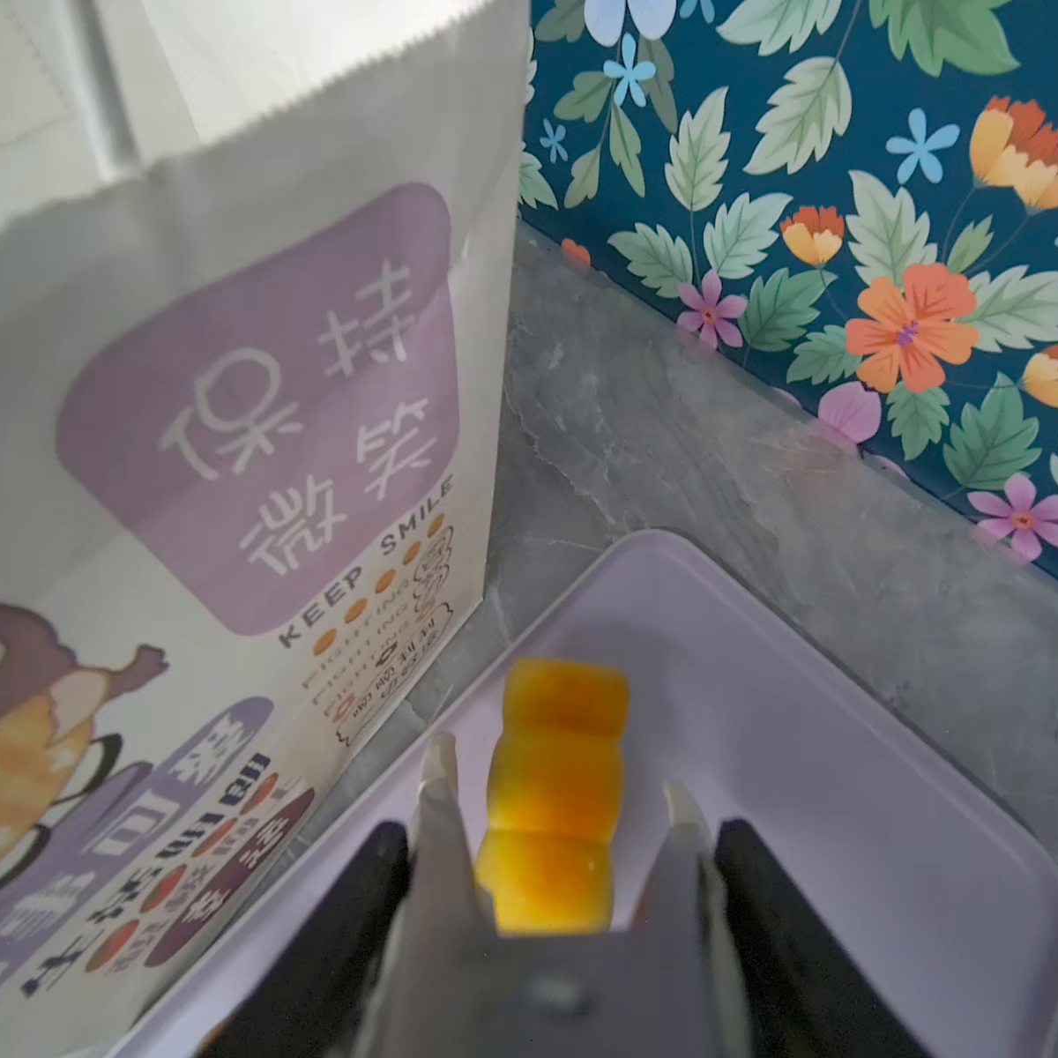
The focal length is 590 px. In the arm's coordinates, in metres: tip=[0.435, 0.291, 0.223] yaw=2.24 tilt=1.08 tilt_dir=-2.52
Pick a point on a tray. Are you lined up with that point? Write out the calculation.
Tray: pixel (933, 883)
Going straight down, the gripper lands at: (504, 923)
Offset right in the image ≈ 0.200 m
Offset up in the image ≈ 0.018 m
Image right, in the arm's axes = (cos(yaw), sin(yaw)) = (cos(2.24), sin(2.24)) = (-0.620, 0.784)
Image up, in the arm's axes = (-sin(yaw), cos(yaw)) = (-0.784, -0.620)
Move = offset right * image right + offset up * image up = 0.200 * (-0.620, 0.784) + 0.018 * (-0.784, -0.620) = (-0.138, 0.146) m
Goal = tip + move = (0.435, 0.291) + (-0.138, 0.146) = (0.297, 0.437) m
Length of the move = sqrt((-0.138)^2 + 0.146^2) = 0.201 m
Lined up (within 0.02 m)? 0.201 >= 0.02, so no
